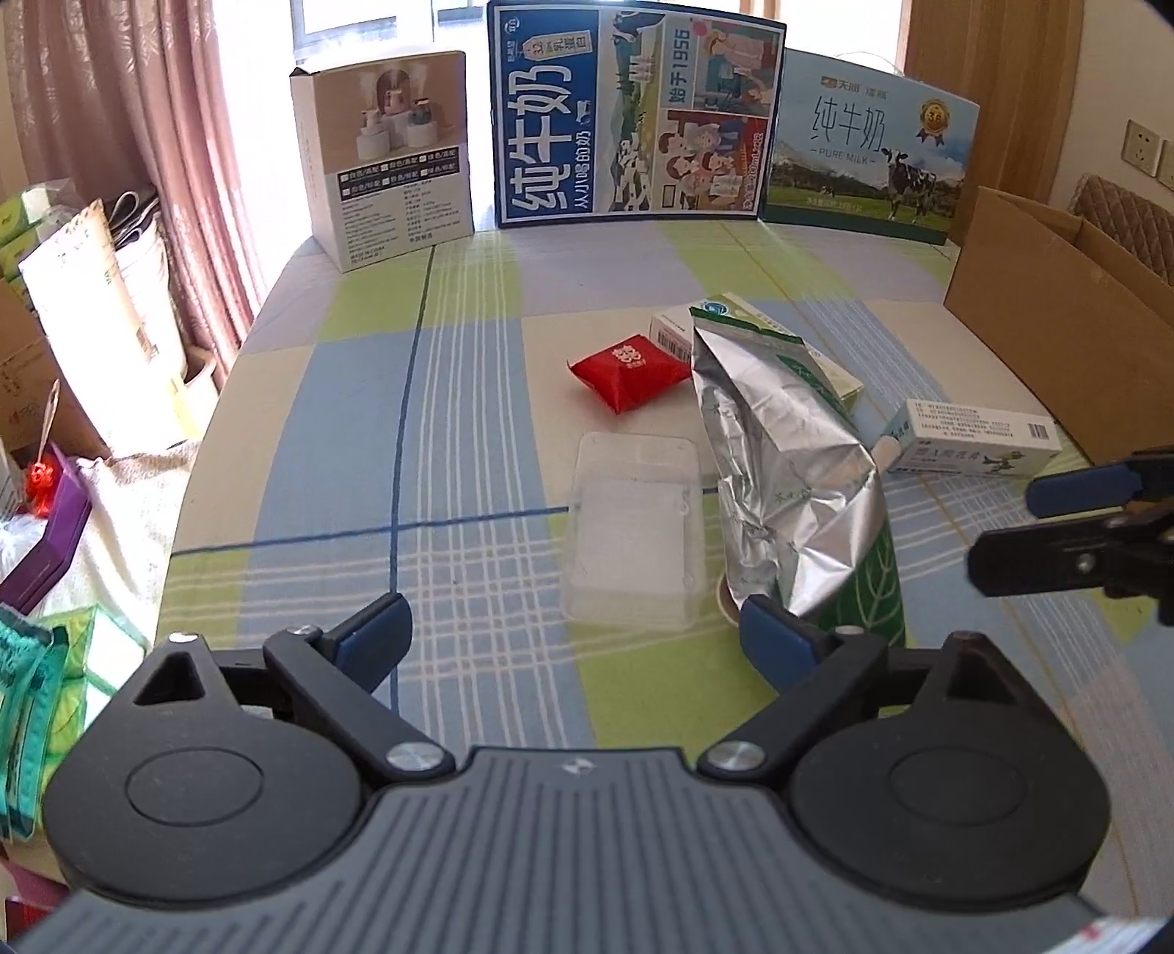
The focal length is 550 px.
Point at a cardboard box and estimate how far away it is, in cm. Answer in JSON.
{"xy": [381, 130], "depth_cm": 35.8}
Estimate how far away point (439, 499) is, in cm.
25.6
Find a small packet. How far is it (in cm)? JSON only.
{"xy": [629, 372], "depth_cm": 29.1}
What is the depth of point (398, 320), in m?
0.37
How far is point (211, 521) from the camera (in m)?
0.24
